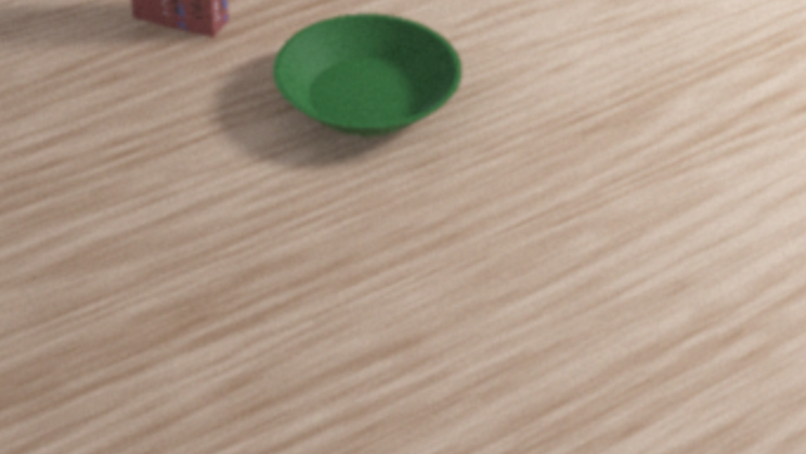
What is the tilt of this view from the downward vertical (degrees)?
46 degrees

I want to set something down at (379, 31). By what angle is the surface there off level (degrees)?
50 degrees

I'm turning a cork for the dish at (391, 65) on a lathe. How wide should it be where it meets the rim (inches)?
3.3 inches

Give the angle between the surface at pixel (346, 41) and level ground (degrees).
49 degrees

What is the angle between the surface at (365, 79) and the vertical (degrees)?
90 degrees

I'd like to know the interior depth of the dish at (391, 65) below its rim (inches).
0.6 inches

